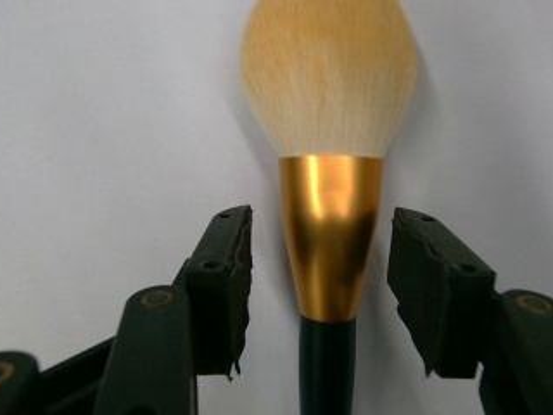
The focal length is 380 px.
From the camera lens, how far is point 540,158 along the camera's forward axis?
11.7cm

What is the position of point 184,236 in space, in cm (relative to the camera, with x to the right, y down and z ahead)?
(-3.0, 0.9, 12.5)

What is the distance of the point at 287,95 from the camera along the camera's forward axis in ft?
0.254

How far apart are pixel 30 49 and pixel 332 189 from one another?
0.378 feet

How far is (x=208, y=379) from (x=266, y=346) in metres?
0.023

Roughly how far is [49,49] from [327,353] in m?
0.130

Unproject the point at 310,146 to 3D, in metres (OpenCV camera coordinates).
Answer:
(0.007, -0.013, 0.079)

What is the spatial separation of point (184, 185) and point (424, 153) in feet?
0.258

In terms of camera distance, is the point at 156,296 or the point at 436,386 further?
the point at 436,386

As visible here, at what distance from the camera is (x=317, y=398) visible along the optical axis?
0.297 ft

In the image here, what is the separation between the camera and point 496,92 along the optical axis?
117 millimetres

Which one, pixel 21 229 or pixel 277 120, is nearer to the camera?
pixel 277 120

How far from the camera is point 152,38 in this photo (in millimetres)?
124

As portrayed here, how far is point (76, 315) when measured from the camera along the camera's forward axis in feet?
0.420

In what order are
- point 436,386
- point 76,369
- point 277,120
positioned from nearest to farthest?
point 76,369, point 277,120, point 436,386

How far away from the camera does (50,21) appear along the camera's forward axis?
0.412 ft

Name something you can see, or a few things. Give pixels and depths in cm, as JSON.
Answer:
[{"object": "gold ferrule", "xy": [330, 234], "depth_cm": 8.6}]

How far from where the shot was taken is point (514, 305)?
0.062m
